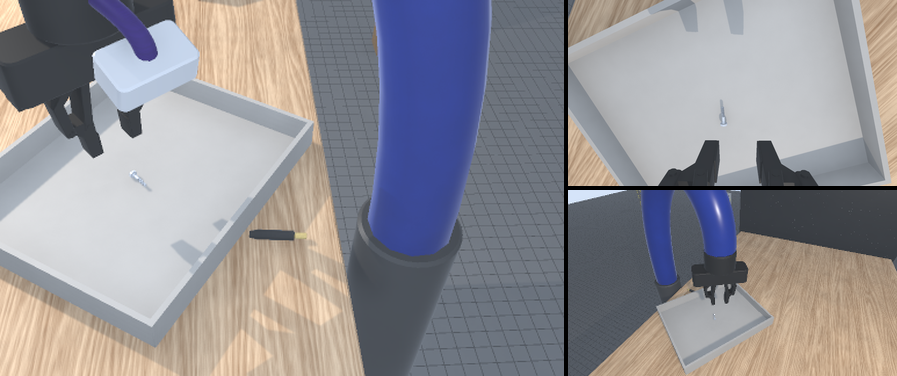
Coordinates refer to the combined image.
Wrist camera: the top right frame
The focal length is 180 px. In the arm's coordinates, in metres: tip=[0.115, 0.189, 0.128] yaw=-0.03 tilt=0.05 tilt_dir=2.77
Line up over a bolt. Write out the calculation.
Bolt: at (723, 122)
Going straight down, the gripper lands at: (740, 114)
Error right in the picture ≈ -0.017 m
Error up in the picture ≈ -0.007 m
Picture right, in the arm's axes = (cos(yaw), sin(yaw)) = (cos(-0.03), sin(-0.03)) = (1.000, -0.030)
Picture up, in the arm's axes = (-sin(yaw), cos(yaw)) = (0.030, 1.000)
Move = error right × picture right + error up × picture up = -0.017 × (1.000, -0.030) + (-0.007) × (0.030, 1.000) = (-0.017, -0.006) m
Target = tip + move = (0.115, 0.189) + (-0.017, -0.006) = (0.098, 0.183) m
Length of the move = √((-0.017)² + (-0.006)²) = 0.018 m
Lined up already (within 0.02 m)? 0.018 < 0.02, so yes
